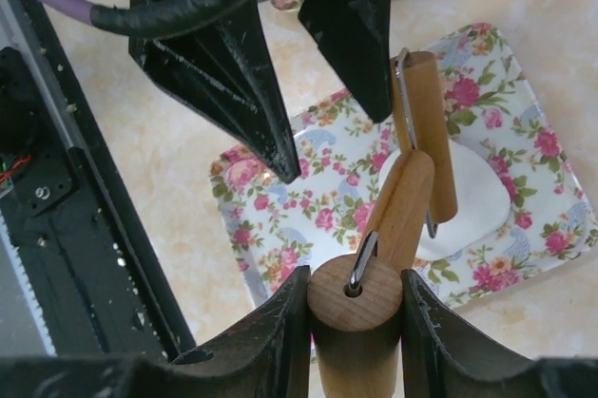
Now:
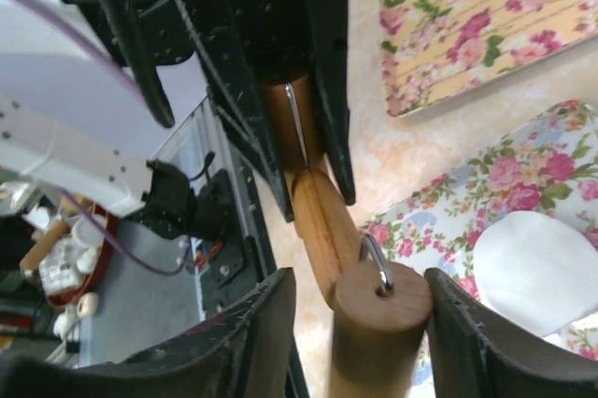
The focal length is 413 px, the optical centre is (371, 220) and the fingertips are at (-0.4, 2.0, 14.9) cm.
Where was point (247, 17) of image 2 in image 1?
out of view
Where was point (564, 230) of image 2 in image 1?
[471, 157]
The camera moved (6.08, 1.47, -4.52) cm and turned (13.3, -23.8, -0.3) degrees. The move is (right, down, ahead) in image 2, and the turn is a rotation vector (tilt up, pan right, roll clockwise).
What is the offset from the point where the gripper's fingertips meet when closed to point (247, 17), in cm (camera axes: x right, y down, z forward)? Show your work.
Match in image 1: out of view, so can't triangulate
Depth ≈ 19.3 cm
Right of the camera = (x − centre x) × depth / focal length = (247 − 371) × 19.3 / 413 = -5.8 cm
Down from the camera = (y − centre y) × depth / focal length = (17 − 220) × 19.3 / 413 = -9.5 cm
From the fingertips = (right, down, depth) − fingertips = (-5.8, -9.5, 19.3) − (-0.4, 2.0, 14.9) = (-5.4, -11.5, 4.4) cm
Between the fingers? no
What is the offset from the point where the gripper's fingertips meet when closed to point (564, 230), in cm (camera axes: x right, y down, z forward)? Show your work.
Match in image 1: (471, 157)
Lens distortion: small
Without the rotation = (471, 157) rotated by (-13.3, 23.8, 0.3) degrees = (686, 253)
Parallax in x = 686 − 564 = 122 px
Pixels from centre = 686 − 371 = 315 px
Depth = (focal length × move right − pixels from centre × move ahead) / parallax = (413 × 6.08 − 315 × (-4.52)) / 122 = (2511.04 − (-1423.8)) / 122 = 3934.84 / 122 = 32.3 cm
Right of the camera ≈ 15.2 cm
Down from the camera ≈ 0.8 cm
From the fingertips = (right, down, depth) − fingertips = (15.2, 0.8, 32.3) − (-0.4, 2.0, 14.9) = (15.6, -1.2, 17.4) cm
Between the fingers? no
